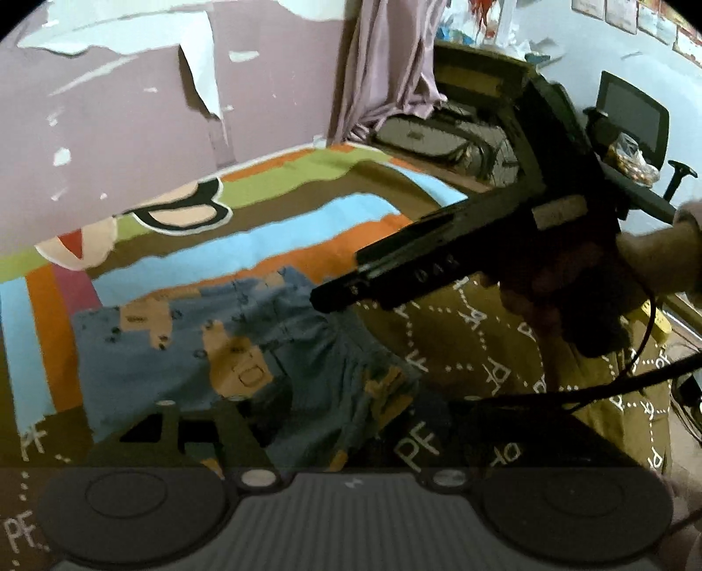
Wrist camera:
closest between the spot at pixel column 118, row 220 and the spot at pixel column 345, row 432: The spot at pixel column 345, row 432.
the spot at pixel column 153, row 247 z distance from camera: 318 mm.
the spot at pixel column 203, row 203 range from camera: 406 mm.
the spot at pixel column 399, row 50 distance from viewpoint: 571 mm.
